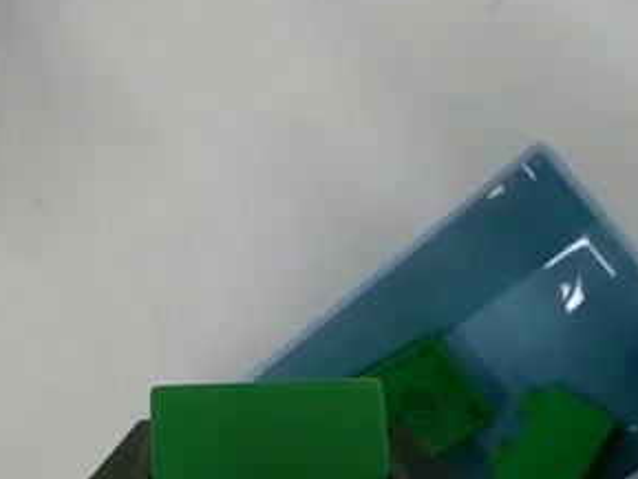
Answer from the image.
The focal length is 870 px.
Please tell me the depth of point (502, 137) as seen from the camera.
28 cm
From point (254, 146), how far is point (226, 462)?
22 cm
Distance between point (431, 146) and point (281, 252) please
6 cm
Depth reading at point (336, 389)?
12 cm
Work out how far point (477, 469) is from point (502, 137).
10 cm
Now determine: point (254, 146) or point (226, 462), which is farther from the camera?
point (254, 146)
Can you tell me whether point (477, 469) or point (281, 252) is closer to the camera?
point (477, 469)
